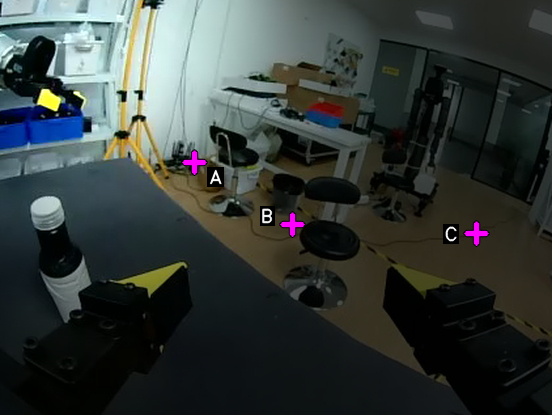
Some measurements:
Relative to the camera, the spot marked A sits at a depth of 286 centimeters.
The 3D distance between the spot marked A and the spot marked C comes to 312 centimeters.
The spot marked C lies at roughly 233 centimeters from the camera.
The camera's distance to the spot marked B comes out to 213 centimeters.
